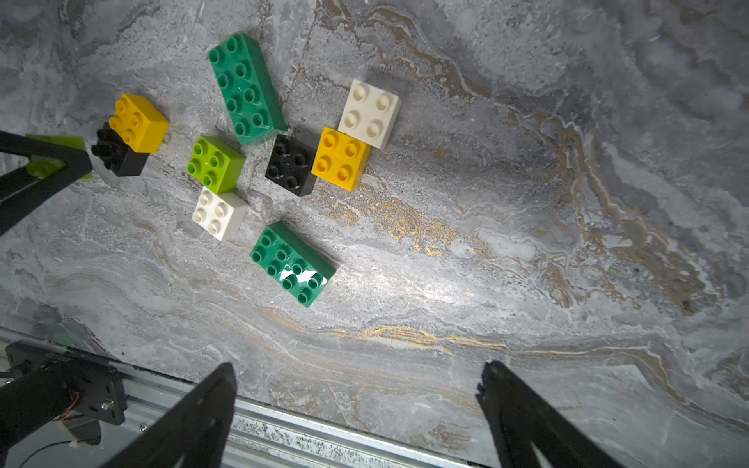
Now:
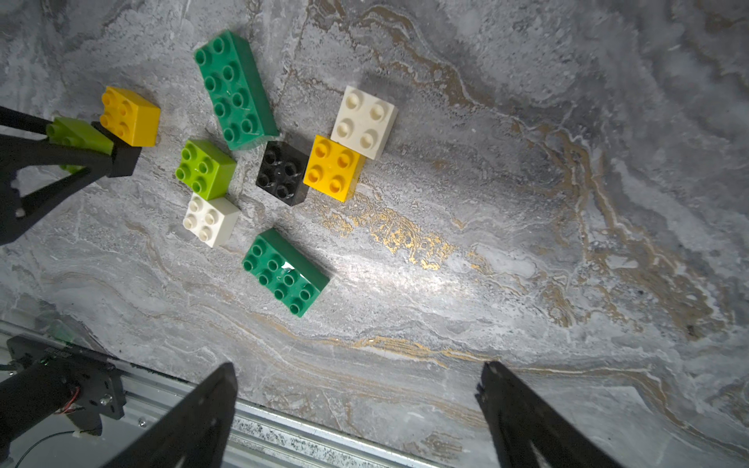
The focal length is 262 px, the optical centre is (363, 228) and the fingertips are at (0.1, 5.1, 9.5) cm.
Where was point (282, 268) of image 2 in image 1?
[290, 258]
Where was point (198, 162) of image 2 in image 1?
[209, 157]
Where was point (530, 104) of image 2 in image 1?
[525, 94]
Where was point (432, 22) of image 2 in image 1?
[432, 20]
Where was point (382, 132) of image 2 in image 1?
[387, 122]
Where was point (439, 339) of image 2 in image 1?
[445, 325]
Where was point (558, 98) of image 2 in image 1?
[551, 87]
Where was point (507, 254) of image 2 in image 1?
[508, 237]
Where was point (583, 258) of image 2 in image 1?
[580, 239]
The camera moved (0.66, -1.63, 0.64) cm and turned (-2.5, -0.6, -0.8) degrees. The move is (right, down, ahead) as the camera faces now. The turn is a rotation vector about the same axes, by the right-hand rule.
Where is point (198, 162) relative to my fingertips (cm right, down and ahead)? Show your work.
In image 1: (209, 157)
Lens distortion: small
Without the rotation = (209, 157) rotated by (2.5, 0.6, 0.8) degrees = (212, 143)
Parallax in y = 143 − 162 = -19 px
Pixels from centre = 143 − 228 = -85 px
Depth = (focal length × move down − pixels from centre × move ahead) / parallax = (262 × (-1.63) − (-85) × 0.64) / (-19) = (-427.06 − (-54.4)) / (-19) = -372.66 / (-19) = 19.6 cm
Right of the camera ≈ -12.3 cm
Down from the camera ≈ -4.6 cm
From the fingertips = (right, down, depth) − fingertips = (-12.3, -4.6, 19.6) − (0.1, 5.1, 9.5) = (-12.4, -9.7, 10.1) cm
Would the fingertips close on that exact spot? no
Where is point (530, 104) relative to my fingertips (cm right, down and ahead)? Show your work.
In image 1: (525, 94)
Lens distortion: small
Without the rotation = (525, 94) rotated by (2.5, 0.6, 0.8) degrees = (535, 81)
Parallax in y = 81 − 104 = -23 px
Pixels from centre = 81 − 228 = -147 px
Depth = (focal length × move down − pixels from centre × move ahead) / parallax = (262 × (-1.63) − (-147) × 0.64) / (-23) = (-427.06 − (-94.08)) / (-23) = -332.98 / (-23) = 14.5 cm
Right of the camera ≈ 9.3 cm
Down from the camera ≈ -6.4 cm
From the fingertips = (right, down, depth) − fingertips = (9.3, -6.4, 14.5) − (0.1, 5.1, 9.5) = (9.2, -11.5, 5.0) cm
Would the fingertips close on that exact spot? no
